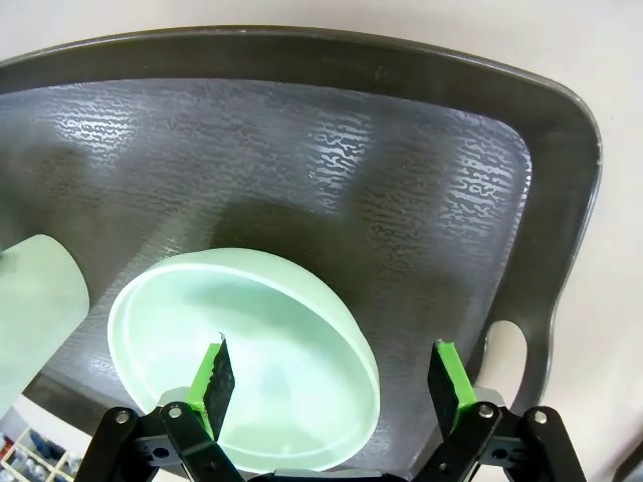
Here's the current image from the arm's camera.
From where the picture was taken, the bowl @ (252,351) is about 16.4 centimetres away.
In this image, the depth of point (264,78) is roughly 13.2 centimetres.
The nearer to the camera, of point (443,135) and point (44,127), is point (443,135).
Taking depth into account, the bowl @ (252,351) and point (491,275) are 11.5 centimetres apart.
The distance between the lens and point (605,140) is 12.1 centimetres.
Seen from the camera, point (222,234) lies at a depth of 16.5 centimetres.
